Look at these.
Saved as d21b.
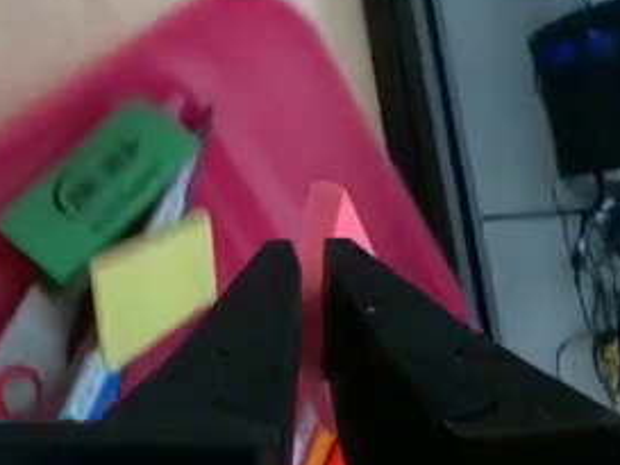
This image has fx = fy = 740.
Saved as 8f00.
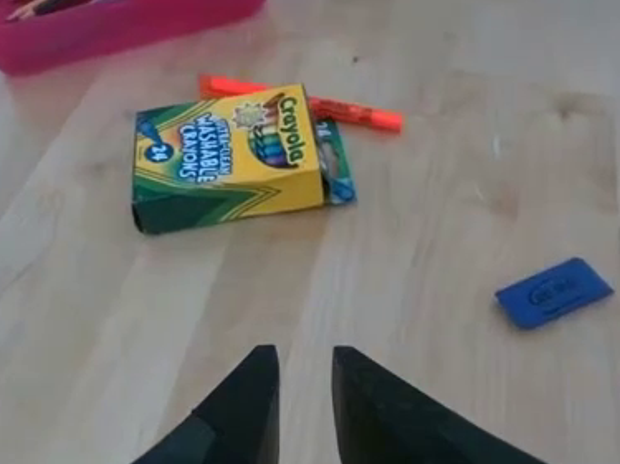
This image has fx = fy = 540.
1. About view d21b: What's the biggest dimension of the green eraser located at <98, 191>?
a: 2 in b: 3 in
a
